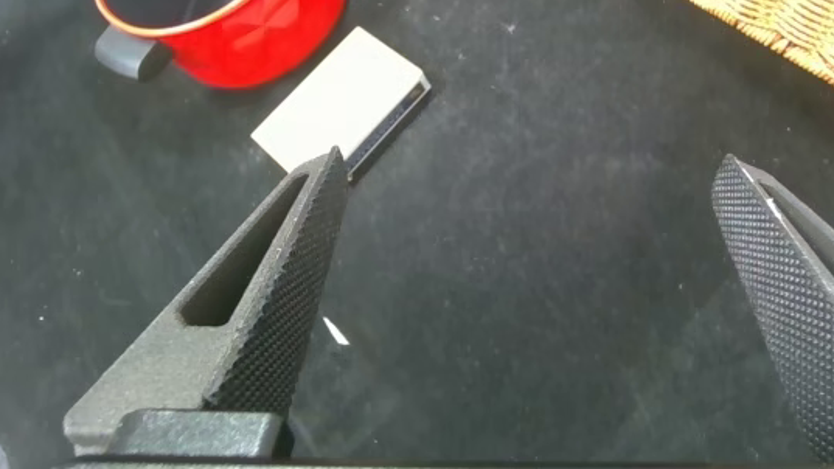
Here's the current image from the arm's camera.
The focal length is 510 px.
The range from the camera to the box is 30.2 centimetres.
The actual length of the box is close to 9.6 centimetres.
